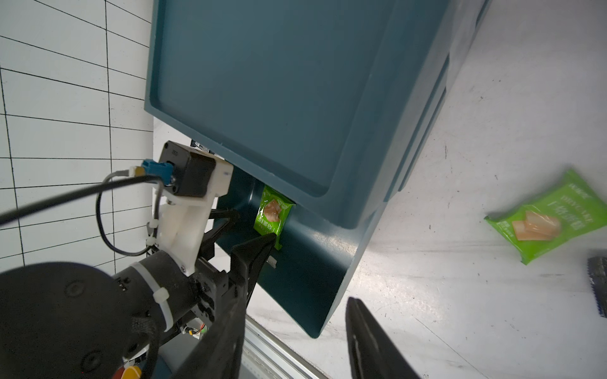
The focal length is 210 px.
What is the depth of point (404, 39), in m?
0.068
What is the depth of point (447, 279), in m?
0.257
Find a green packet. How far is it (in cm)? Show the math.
Pixel: (264, 223)
Edge pixels: (257, 213), (285, 221)
Size in the image = sqrt((285 - 257)^2 + (221 - 213)^2) = 29 px
Real size ≈ 4.6 cm
Distance from the camera = focal length * real size / size in the image = 210 * 4.6 / 29 = 33.3 cm
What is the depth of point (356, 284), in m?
0.320
